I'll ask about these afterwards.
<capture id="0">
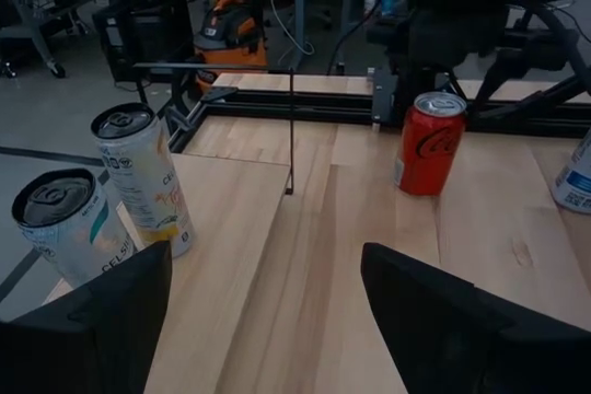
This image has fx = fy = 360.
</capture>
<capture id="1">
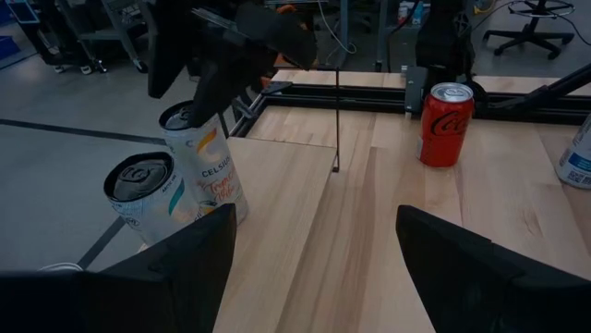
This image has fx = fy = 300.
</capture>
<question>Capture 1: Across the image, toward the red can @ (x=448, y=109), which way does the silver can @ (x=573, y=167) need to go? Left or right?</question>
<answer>Left.</answer>
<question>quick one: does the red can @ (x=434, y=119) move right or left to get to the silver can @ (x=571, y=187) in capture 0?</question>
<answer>Right.</answer>
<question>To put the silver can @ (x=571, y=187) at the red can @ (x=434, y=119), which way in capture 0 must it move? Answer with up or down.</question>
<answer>Up.</answer>
